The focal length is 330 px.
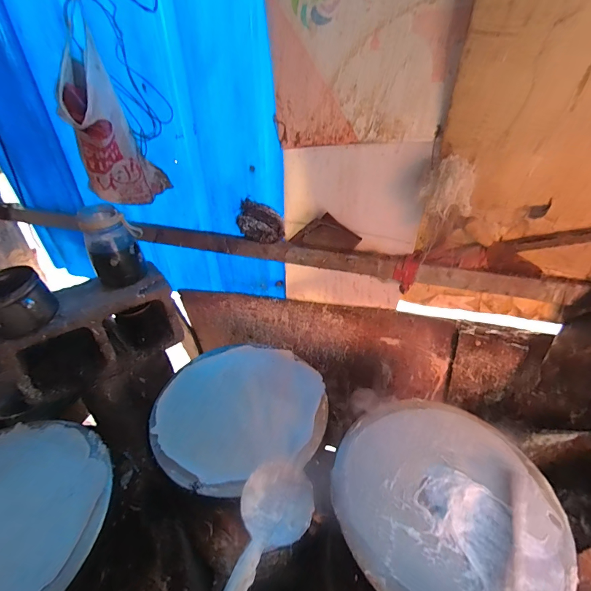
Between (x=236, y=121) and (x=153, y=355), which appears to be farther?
(x=153, y=355)

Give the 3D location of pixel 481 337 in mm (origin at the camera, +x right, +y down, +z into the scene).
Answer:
(467, 106, 830)

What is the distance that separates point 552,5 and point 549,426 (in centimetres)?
95.2

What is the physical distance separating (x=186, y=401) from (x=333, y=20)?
77.2cm

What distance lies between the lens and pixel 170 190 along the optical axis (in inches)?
34.84

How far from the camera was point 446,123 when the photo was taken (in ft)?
1.88

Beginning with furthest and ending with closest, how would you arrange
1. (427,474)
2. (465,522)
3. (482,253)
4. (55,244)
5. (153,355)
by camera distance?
(55,244)
(153,355)
(482,253)
(427,474)
(465,522)

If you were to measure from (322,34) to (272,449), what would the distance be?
2.460 feet

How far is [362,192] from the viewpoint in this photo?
2.362 ft

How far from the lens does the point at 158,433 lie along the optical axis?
661mm

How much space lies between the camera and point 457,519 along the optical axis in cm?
53.2

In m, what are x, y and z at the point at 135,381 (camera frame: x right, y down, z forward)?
(-0.443, 0.237, 0.911)

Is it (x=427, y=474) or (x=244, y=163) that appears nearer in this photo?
(x=427, y=474)

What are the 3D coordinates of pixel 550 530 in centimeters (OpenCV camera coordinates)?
(41.1, 37.9, 53.2)

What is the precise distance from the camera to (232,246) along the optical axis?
2.830ft

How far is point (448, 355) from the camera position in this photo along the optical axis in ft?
2.94

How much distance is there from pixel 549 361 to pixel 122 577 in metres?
0.98

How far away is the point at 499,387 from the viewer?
2.920ft

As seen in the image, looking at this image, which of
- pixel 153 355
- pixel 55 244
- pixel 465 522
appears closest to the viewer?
pixel 465 522

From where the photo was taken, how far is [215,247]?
34.83 inches

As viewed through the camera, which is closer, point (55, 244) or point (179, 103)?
point (179, 103)

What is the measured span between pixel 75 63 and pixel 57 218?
54.4cm

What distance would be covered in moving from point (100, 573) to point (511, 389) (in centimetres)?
98.1
